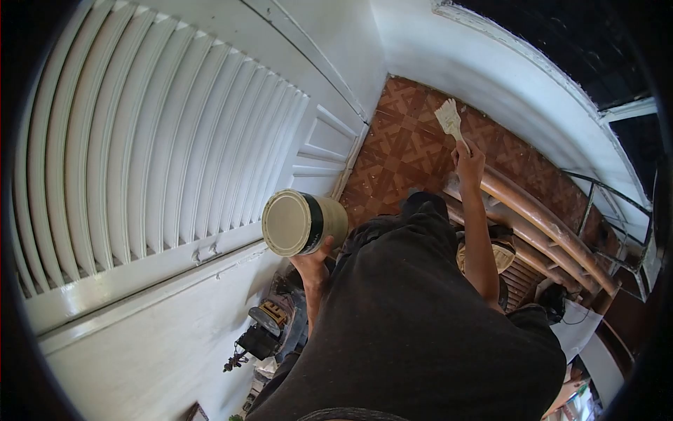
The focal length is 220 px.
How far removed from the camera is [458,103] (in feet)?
3.938

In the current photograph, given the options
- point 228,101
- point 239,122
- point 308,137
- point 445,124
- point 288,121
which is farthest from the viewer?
point 308,137

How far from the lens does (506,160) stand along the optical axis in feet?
3.604

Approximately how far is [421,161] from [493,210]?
0.629m

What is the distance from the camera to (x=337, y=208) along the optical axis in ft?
1.322

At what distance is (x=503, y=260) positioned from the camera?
0.747 m

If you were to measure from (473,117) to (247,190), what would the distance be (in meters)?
1.385

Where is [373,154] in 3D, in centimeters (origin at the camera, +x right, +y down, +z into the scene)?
(21.2, -35.9, 137.6)

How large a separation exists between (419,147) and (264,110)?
1.087m

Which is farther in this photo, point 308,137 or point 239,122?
point 308,137

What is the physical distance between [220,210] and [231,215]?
0.057 m

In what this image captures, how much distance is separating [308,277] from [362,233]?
215mm

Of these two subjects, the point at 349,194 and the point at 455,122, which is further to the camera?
the point at 349,194

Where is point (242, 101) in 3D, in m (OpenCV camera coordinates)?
(-0.213, -0.233, 0.389)

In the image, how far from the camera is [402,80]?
1233 millimetres

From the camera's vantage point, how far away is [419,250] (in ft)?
1.180

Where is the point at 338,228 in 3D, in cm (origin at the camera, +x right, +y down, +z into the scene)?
(-0.5, 3.5, 38.8)

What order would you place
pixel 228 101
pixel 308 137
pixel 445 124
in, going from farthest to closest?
1. pixel 308 137
2. pixel 445 124
3. pixel 228 101

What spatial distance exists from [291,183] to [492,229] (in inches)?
35.59

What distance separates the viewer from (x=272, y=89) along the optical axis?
451mm

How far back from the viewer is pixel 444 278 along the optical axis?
287mm

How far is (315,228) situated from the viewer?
1.087 feet

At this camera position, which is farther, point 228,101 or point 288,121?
point 288,121
